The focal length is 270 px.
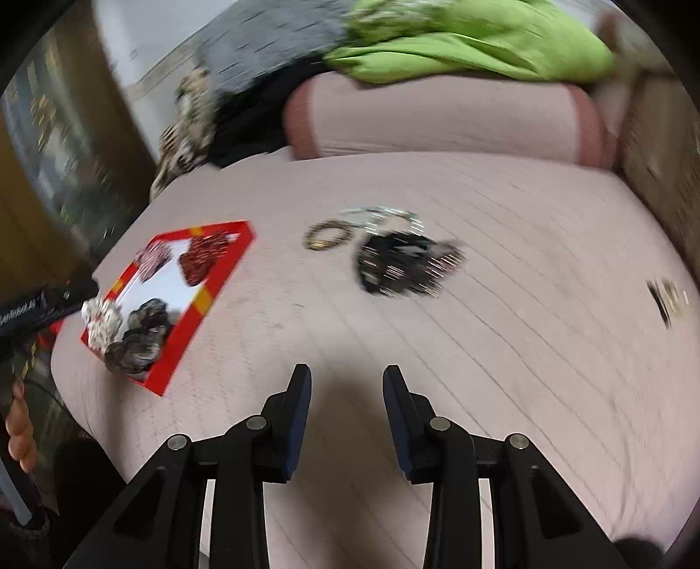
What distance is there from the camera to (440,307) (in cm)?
23.9

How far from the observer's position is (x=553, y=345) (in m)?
0.183

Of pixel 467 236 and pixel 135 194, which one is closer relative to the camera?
pixel 467 236

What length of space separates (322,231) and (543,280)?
0.914 ft

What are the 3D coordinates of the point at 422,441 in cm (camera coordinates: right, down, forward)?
(2.4, 4.4, 7.4)

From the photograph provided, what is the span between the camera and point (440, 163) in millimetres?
429

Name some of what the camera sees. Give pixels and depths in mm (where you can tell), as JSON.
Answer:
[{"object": "pink bolster", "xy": [437, 117], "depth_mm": 444}, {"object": "small gold clip", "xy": [667, 300]}]

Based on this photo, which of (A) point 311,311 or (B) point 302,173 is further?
(B) point 302,173

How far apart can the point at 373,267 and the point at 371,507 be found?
20.7 centimetres

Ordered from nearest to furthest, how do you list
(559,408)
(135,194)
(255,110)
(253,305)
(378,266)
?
(559,408) → (378,266) → (253,305) → (255,110) → (135,194)

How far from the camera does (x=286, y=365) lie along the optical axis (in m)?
0.232

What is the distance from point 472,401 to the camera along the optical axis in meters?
0.178

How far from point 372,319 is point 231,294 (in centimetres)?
17.7

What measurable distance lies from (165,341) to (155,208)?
67.9 centimetres

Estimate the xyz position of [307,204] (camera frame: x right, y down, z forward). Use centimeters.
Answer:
(-6.1, -15.7, 40.9)

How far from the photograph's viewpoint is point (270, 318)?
0.272 m

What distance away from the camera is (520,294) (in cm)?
22.5

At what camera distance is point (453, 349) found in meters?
0.209
